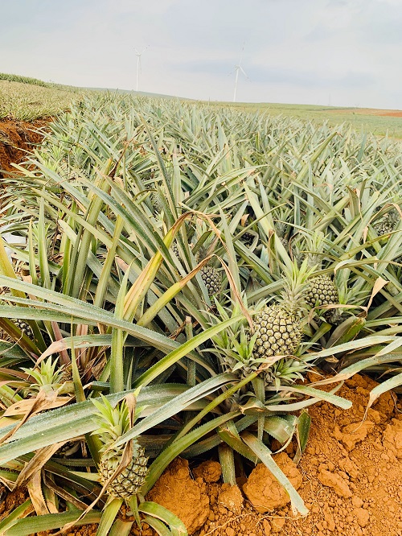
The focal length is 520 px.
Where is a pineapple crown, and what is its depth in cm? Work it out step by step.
Position in the image: (113, 420)
Edges: (101, 451), (124, 398)
Apparent size = √((124 − 101)² + (451 − 398)²) = 58 px
Actual size ≈ 12.6 cm
Depth = focal length × actual size ÷ apparent size = 520 × 12.6 ÷ 58 = 113.0 cm
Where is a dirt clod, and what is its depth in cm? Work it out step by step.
Position in the image: (269, 484)
Edges: (252, 504), (293, 462)
Apparent size = √((293 − 252)² + (504 − 462)²) = 59 px
Actual size ≈ 15.8 cm
Depth = focal length × actual size ÷ apparent size = 520 × 15.8 ÷ 59 = 139.3 cm
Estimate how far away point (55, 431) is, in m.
1.14
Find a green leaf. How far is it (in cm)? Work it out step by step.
Position in the image: (50, 522)
Edges: (4, 533), (100, 514)
Apparent size = √((100 − 4)² + (533 − 514)²) = 98 px
Actual size ≈ 22.9 cm
Depth = focal length × actual size ÷ apparent size = 520 × 22.9 ÷ 98 = 121.5 cm
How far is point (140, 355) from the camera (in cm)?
162.3
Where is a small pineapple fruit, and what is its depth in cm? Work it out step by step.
Position in the image: (115, 454)
Edges: (104, 397), (128, 497)
Apparent size = √((128 − 104)² + (497 − 397)²) = 103 px
Actual size ≈ 23.0 cm
Depth = focal length × actual size ÷ apparent size = 520 × 23.0 ÷ 103 = 116.1 cm
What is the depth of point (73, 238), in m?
1.69
